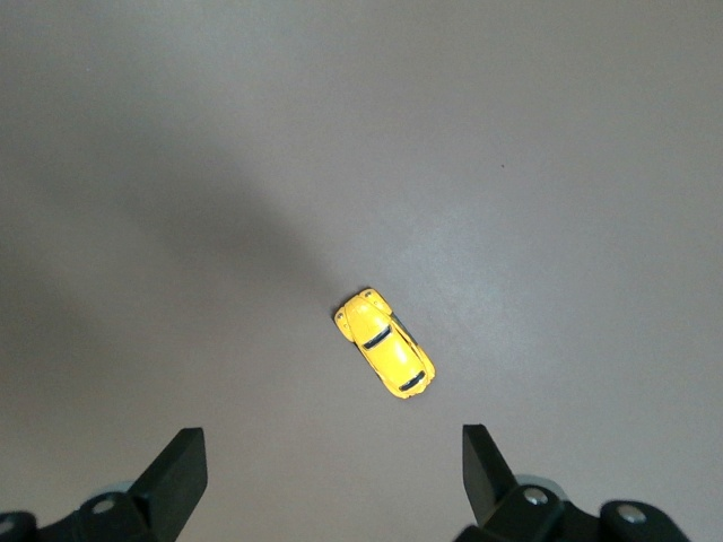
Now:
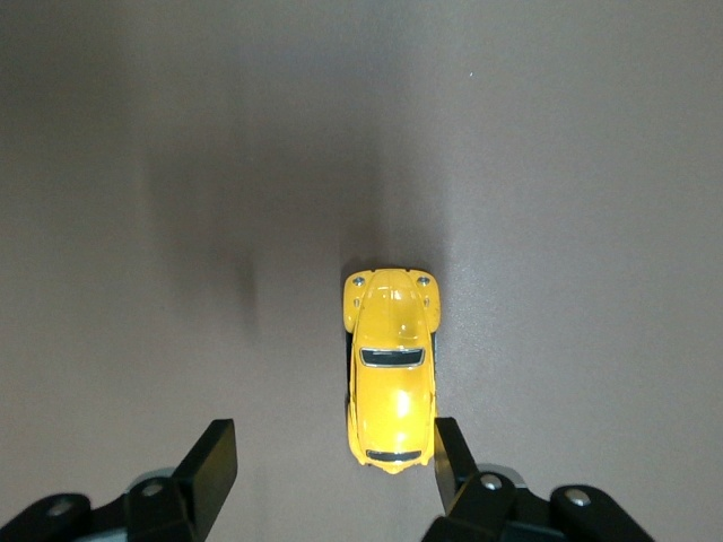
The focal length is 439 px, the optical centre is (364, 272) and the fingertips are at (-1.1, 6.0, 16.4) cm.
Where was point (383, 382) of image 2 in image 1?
[382, 351]
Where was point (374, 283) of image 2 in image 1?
[347, 311]
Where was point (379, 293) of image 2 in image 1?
[352, 314]
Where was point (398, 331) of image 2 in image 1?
[372, 325]
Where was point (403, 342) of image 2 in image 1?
[378, 328]
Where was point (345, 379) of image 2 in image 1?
[370, 365]
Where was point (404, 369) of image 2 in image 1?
[387, 339]
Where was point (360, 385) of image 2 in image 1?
[374, 360]
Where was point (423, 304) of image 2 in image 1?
[374, 304]
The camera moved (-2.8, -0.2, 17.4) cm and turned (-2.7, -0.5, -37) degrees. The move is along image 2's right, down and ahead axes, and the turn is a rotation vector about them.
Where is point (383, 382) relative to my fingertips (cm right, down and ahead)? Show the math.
Match in image 1: (382, 351)
Lens distortion: small
Corrected for the turn = (382, 351) rotated by (2.7, 0.5, 37) degrees = (341, 327)
Shift in y = 327 - 382 = -55 px
Pixels from centre = 327 - 272 = 55 px
Depth = (focal length * move down - pixels from centre * move ahead) / shift = (439 * (-0.2) - 55 * 17.4) / (-55) = (-87.8 - 957) / (-55) = -1044.8 / (-55) = 19.0 cm
Right of the camera = (x - centre x) * depth / focal length = (383 - 364) * 19.0 / 439 = 0.8 cm
Down from the camera = (y - centre y) * depth / focal length = (382 - 272) * 19.0 / 439 = 4.8 cm
From the fingertips = (right, down, depth) - fingertips = (0.8, 4.8, 19.0) - (-1.1, 6.0, 16.4) = (1.9, -1.2, 2.6) cm
Would closing now pinch that exact spot? no
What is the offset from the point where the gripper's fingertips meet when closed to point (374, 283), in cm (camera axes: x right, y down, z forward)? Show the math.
Match in image 1: (347, 311)
Lens distortion: small
Corrected for the turn = (347, 311) rotated by (2.7, 0.5, 37) degrees = (337, 275)
Shift in x = 337 - 374 = -37 px
Pixels from centre = 337 - 364 = -27 px
Depth = (focal length * move right - pixels from centre * move ahead) / shift = (439 * (-2.8) - (-27) * 17.4) / (-37) = (-1229.2 - (-469.8)) / (-37) = -759.4 / (-37) = 20.5 cm
Right of the camera = (x - centre x) * depth / focal length = (374 - 364) * 20.5 / 439 = 0.5 cm
Down from the camera = (y - centre y) * depth / focal length = (283 - 272) * 20.5 / 439 = 0.5 cm
From the fingertips = (right, down, depth) - fingertips = (0.5, 0.5, 20.5) - (-1.1, 6.0, 16.4) = (1.6, -5.5, 4.1) cm
Would closing now pinch that exact spot? no
